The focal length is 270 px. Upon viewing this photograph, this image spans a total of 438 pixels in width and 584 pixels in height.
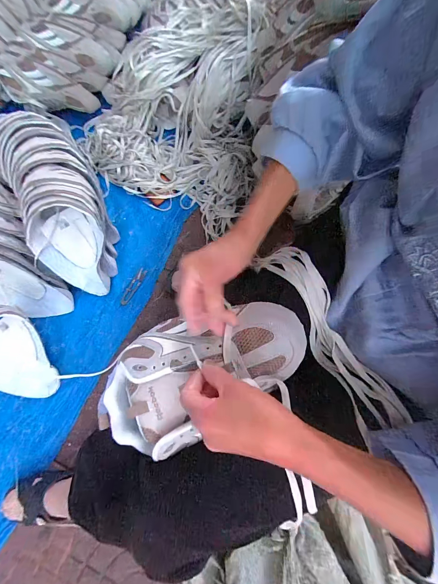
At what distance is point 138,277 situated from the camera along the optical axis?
659 millimetres

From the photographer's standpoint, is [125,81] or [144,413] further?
[125,81]

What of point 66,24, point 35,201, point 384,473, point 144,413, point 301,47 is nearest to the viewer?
point 384,473

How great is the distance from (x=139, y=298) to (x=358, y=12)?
2.047 ft

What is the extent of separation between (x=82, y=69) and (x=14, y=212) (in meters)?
0.401

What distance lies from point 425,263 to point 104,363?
24.49 inches

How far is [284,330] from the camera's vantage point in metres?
0.308

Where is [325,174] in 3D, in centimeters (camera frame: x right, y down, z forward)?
(12.6, -14.4, 32.6)

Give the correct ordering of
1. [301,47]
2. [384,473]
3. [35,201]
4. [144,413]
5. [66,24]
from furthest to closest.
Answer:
[66,24] → [35,201] → [301,47] → [144,413] → [384,473]

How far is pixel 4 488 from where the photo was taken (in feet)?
1.840

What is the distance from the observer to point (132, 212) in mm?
675

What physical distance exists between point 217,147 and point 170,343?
571 millimetres

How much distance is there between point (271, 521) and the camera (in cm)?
28.6

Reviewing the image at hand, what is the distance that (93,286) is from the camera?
62.6cm

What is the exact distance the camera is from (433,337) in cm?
28.4

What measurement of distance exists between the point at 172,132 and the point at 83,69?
10.16 inches

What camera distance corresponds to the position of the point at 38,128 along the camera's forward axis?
1.665ft

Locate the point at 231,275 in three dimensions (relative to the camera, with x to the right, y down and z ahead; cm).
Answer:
(1.1, -1.9, 28.4)

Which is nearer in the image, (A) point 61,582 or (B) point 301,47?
(B) point 301,47

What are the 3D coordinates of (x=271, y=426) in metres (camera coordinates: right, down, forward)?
(0.040, 0.106, 0.226)

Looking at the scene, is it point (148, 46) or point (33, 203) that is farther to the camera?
point (148, 46)

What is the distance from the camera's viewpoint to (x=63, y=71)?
57.7cm

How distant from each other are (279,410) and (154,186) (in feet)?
2.034
